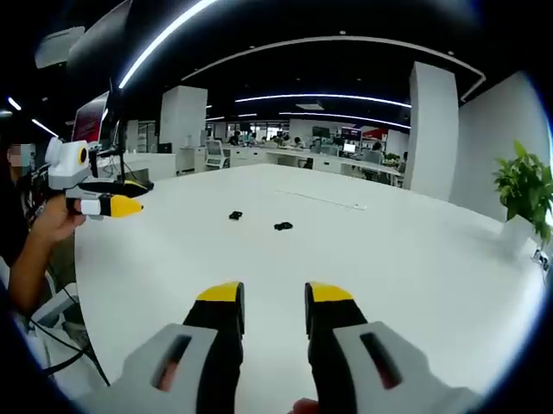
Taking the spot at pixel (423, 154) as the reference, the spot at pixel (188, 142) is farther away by 7.6 feet.
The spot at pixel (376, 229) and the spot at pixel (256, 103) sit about 17.9 feet from each other.
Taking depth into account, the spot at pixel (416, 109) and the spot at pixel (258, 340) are 8.3 feet apart.
